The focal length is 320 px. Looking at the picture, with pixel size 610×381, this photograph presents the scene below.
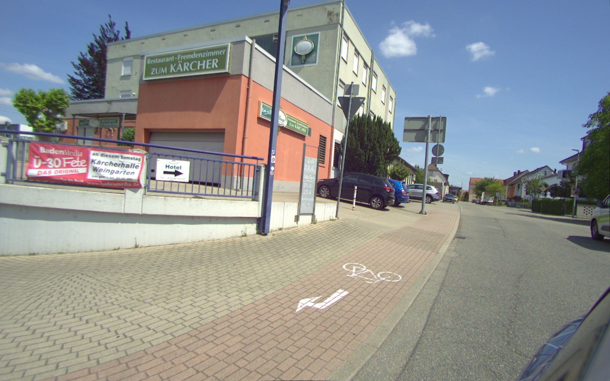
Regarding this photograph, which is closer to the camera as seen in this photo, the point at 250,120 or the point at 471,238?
the point at 471,238

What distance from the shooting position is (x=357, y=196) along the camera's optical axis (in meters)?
14.6

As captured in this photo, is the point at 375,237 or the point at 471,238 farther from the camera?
the point at 471,238

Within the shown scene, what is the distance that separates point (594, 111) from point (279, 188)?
23.2 meters

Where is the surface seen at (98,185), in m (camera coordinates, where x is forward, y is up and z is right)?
(5.91, 0.02, -3.80)

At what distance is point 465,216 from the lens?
16.4 m

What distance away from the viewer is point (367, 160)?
63.7 feet

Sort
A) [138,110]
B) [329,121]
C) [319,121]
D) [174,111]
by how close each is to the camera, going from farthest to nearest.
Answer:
[329,121]
[319,121]
[138,110]
[174,111]

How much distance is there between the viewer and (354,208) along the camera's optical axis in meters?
12.5

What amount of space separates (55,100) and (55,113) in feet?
3.37

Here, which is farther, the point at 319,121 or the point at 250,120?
the point at 319,121

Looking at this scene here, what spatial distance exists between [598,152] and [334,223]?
2315cm

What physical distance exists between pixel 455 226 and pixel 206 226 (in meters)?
9.25

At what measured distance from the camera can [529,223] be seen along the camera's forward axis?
14650 millimetres

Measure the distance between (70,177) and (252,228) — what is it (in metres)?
3.57

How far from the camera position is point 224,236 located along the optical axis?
6.75 m

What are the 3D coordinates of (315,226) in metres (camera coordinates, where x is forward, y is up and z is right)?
(8.07, -0.97, 0.39)

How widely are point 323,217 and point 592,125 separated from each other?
28.2 meters

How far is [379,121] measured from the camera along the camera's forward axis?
20188 millimetres

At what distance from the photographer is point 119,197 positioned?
5862 mm

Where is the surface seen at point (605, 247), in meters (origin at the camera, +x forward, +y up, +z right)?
(8.63, -1.61, 8.32)

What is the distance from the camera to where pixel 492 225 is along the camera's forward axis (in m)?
12.8

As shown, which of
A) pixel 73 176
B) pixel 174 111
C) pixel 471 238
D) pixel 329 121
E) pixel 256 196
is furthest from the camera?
pixel 329 121
